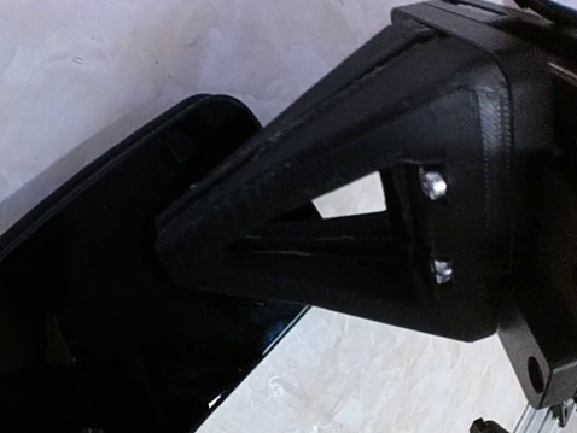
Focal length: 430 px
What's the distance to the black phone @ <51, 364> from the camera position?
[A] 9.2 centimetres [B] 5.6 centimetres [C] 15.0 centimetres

A

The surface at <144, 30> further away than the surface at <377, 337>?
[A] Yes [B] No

B

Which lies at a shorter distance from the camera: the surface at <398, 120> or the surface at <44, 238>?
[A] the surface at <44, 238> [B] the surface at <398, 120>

B

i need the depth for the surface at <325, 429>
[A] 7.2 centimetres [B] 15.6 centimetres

B

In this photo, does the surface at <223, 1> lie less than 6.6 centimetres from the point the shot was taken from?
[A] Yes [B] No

B

